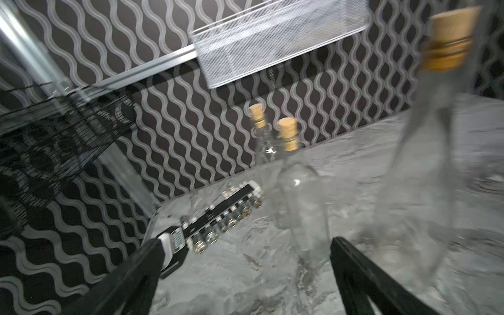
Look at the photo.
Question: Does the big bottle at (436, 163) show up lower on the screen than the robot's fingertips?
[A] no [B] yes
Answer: A

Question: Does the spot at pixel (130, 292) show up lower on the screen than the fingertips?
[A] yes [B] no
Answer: A

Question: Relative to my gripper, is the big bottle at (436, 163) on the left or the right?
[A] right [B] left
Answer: A

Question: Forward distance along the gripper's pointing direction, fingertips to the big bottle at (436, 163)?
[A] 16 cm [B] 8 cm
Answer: B

